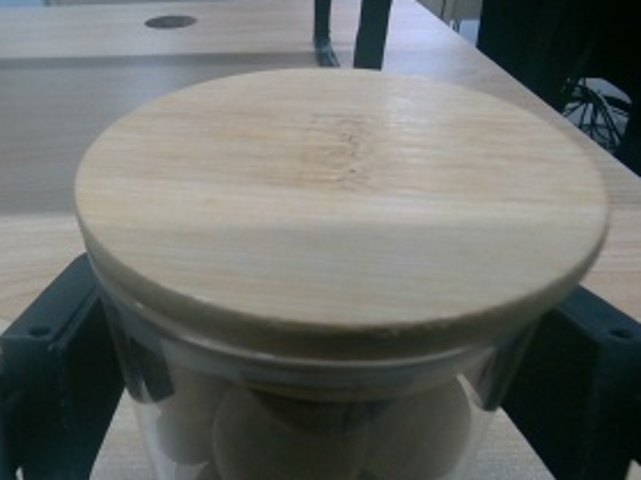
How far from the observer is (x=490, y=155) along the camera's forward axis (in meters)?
0.075

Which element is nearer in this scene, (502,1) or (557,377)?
(557,377)

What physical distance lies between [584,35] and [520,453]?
4.857 feet

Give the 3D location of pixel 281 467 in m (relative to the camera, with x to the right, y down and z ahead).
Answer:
(-0.005, 0.028, 0.062)

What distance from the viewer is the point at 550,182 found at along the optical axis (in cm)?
7.0

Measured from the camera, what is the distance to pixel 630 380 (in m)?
0.073

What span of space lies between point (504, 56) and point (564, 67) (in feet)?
0.495

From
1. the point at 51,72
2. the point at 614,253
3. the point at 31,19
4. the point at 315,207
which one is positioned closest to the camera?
the point at 315,207

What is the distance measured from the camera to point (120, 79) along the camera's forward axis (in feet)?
1.175

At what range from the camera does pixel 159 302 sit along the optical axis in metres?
0.052

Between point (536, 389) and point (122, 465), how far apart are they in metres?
0.105

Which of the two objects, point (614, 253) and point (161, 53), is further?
point (161, 53)

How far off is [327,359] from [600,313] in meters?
0.048

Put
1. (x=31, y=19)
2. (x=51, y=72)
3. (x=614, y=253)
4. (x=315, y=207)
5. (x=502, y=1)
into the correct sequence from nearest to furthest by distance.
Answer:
(x=315, y=207)
(x=614, y=253)
(x=51, y=72)
(x=31, y=19)
(x=502, y=1)

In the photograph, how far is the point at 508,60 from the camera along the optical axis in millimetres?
1452

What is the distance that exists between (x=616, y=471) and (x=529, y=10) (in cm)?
152.3

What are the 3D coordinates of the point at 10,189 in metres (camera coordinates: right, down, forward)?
(-0.154, -0.025, 0.230)

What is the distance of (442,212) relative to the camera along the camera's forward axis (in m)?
0.064

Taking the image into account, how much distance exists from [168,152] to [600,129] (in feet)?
6.019

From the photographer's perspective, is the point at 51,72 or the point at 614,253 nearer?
the point at 614,253

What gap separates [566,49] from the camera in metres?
1.369

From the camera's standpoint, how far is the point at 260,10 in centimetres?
54.6

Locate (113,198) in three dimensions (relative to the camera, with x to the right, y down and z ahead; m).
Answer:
(-0.027, -0.005, 0.061)
